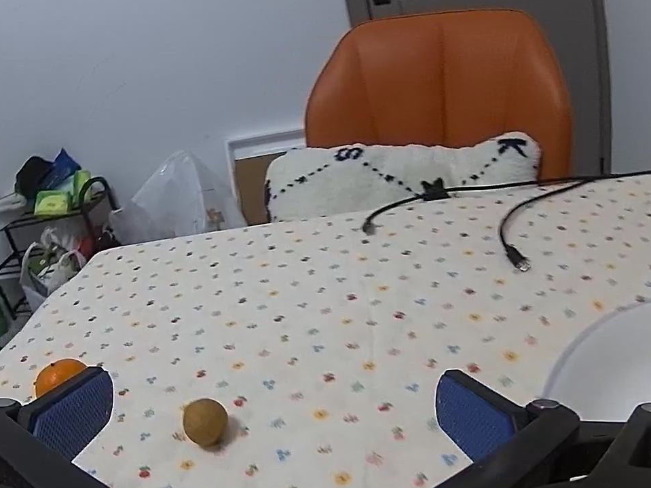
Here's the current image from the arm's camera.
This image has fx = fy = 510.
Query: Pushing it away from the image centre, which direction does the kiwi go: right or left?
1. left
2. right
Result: 1. left
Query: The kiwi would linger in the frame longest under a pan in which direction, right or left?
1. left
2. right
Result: 1. left
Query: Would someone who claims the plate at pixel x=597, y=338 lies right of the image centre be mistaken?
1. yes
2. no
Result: 2. no
